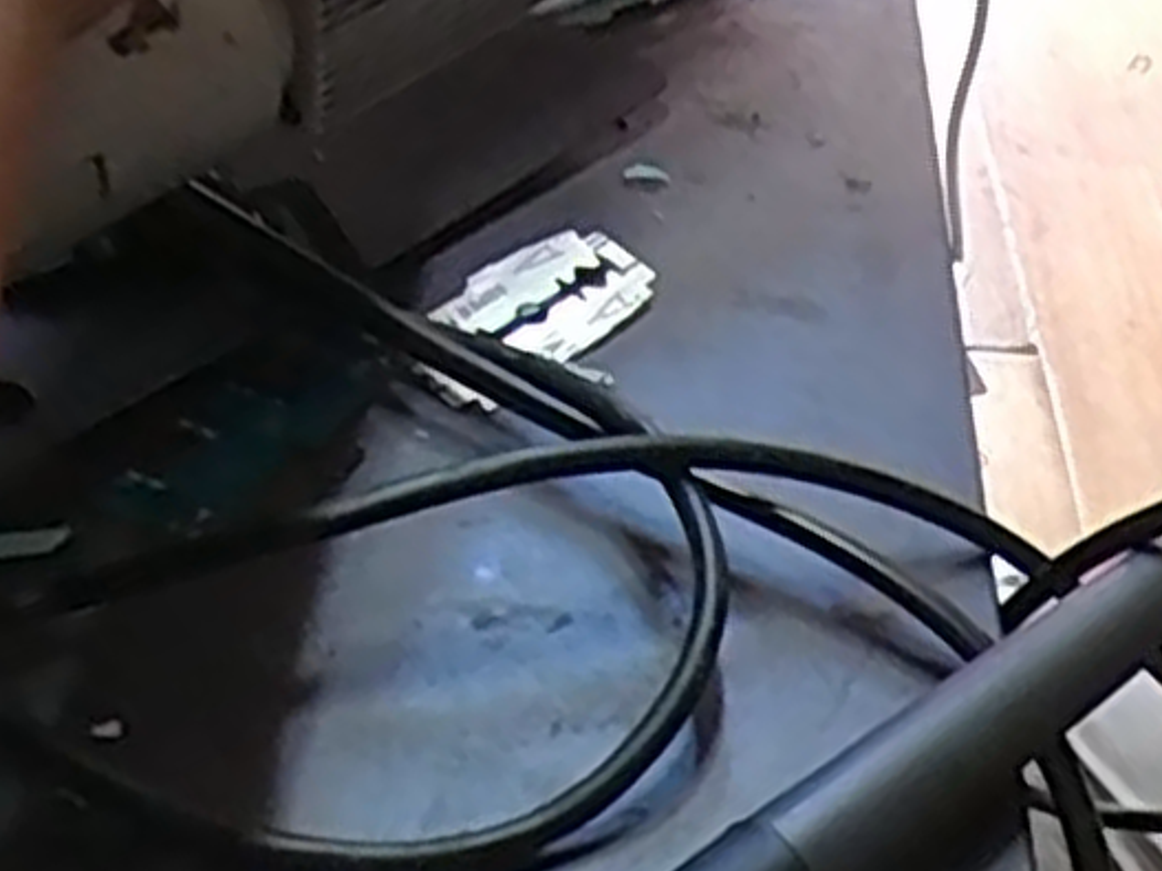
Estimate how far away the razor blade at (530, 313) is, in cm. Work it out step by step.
Edges: (412, 369), (635, 318)
Physical size ~ 3.3 cm
Size in the image = sqrt((635 - 412)**2 + (369 - 318)**2) = 229 px
Focal length ~ 1590 px
Depth = focal length * physical size / size in the image = 1590 * 3.3 / 229 = 22.9 cm
